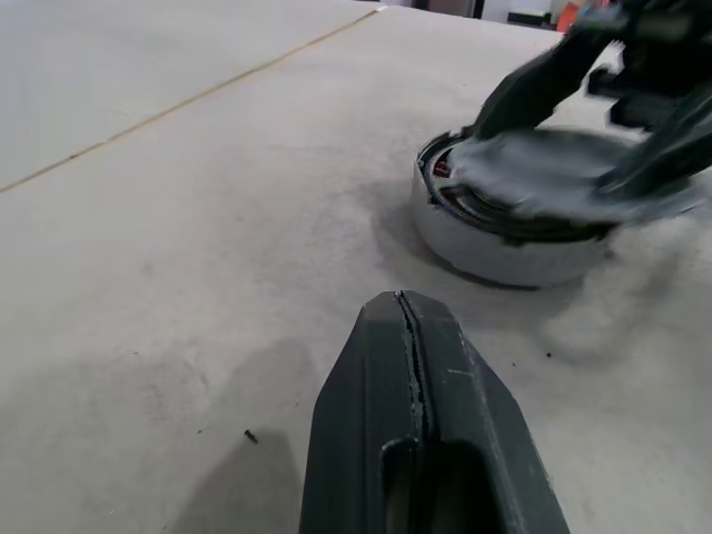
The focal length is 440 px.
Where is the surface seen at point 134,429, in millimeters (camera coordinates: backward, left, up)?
(-129, 66, -48)

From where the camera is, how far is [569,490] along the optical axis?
12.2 centimetres

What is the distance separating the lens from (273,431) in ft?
0.43

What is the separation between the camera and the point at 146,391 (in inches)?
5.49

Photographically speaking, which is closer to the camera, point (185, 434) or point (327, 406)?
point (327, 406)

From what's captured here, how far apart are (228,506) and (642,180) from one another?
16.8 centimetres

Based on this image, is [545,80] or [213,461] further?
[545,80]

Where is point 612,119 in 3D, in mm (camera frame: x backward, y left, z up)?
(-208, -124, 72)

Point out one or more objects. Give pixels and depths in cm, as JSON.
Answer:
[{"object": "housing", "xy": [507, 244], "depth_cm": 17.1}]

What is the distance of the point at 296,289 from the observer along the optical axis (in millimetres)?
179

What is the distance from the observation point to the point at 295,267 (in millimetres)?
190

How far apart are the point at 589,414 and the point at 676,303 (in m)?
0.08

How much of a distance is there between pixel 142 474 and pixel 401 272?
12.0cm

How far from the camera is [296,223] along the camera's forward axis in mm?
213

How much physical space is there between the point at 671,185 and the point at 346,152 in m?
0.17

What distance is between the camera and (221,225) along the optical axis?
21.0 cm

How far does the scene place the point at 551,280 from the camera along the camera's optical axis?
181 mm

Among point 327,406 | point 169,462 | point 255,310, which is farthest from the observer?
point 255,310
